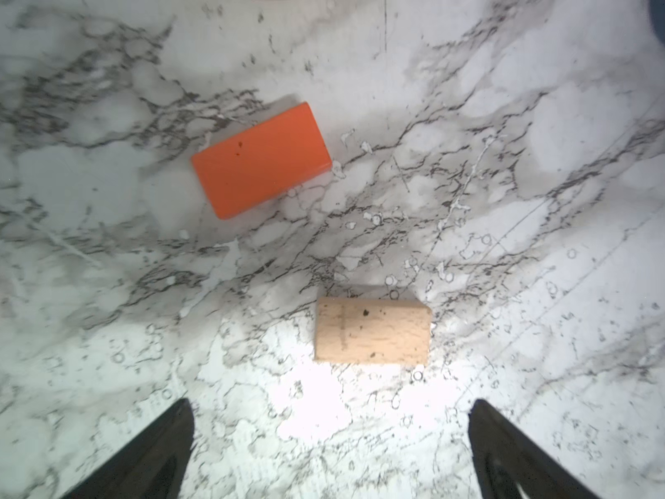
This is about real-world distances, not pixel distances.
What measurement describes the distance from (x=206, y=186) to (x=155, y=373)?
3.87 inches

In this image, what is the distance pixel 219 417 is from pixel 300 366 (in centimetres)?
5.2

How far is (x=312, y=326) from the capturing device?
0.154 m

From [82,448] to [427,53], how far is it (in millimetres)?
270

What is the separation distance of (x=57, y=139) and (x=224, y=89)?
84mm

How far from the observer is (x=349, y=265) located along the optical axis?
6.02 inches

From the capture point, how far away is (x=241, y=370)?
0.151m

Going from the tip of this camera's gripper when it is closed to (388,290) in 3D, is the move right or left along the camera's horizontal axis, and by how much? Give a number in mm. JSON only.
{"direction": "right", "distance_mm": 33}

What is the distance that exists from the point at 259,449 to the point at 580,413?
19.6 centimetres

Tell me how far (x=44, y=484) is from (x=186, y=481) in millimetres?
75

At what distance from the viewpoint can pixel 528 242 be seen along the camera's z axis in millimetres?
162

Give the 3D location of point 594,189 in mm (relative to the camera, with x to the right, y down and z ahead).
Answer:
(150, -32, 163)

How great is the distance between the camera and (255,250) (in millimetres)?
148

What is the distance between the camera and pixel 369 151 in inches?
5.90

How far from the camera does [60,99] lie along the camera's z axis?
13.4 centimetres

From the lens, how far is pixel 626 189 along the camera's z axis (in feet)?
0.540

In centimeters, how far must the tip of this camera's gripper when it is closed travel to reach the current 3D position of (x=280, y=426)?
8.0

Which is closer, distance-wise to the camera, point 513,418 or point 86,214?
point 86,214

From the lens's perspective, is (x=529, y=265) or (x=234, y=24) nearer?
(x=234, y=24)

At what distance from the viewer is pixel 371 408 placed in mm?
160

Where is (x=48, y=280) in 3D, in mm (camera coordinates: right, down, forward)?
(-144, 15, 139)

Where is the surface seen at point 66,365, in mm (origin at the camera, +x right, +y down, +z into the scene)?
(-140, 57, 143)

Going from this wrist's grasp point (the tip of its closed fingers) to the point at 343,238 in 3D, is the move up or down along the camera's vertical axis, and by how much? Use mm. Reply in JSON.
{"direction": "up", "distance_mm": 58}

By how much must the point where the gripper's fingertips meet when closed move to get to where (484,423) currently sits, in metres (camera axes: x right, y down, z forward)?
(0.048, -0.004, -0.009)
